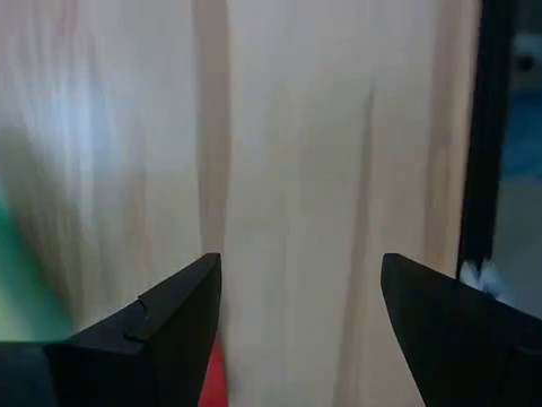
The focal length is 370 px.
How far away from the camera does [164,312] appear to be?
0.067m

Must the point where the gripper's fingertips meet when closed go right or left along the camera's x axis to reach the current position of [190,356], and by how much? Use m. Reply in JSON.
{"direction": "left", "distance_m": 0.025}

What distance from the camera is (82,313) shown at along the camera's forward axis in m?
0.175

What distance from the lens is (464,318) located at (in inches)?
2.64

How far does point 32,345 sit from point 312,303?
17.6cm

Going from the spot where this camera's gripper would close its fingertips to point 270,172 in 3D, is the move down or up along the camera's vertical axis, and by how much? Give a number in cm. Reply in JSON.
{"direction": "up", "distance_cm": 3.6}

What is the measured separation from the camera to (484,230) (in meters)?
0.208

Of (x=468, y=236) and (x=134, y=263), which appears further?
(x=468, y=236)

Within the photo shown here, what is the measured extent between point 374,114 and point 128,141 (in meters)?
0.121

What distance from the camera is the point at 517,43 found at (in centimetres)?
19.2

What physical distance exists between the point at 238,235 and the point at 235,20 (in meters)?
0.101

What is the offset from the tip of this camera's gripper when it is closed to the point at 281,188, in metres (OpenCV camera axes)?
(-0.003, -0.028, 0.075)

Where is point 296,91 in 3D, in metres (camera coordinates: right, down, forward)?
(0.012, -0.054, 0.177)

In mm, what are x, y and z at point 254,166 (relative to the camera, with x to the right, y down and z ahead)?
(-8, -18, 180)

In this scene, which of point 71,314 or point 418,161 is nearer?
point 71,314

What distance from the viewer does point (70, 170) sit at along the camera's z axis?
0.163 meters

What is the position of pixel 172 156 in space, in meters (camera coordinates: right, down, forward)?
(-0.046, -0.022, 0.171)

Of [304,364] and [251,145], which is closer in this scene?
[251,145]

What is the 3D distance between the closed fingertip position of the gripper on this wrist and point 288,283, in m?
0.088

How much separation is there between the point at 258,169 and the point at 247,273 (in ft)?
0.176

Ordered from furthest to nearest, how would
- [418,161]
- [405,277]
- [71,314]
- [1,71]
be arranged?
1. [418,161]
2. [71,314]
3. [1,71]
4. [405,277]

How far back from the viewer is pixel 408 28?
0.597 feet

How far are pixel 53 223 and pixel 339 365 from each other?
0.555 ft

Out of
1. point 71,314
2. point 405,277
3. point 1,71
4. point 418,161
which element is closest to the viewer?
point 405,277

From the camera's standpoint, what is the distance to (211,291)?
94 millimetres

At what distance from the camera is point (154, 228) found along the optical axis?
0.175m

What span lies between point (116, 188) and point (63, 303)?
0.062 m
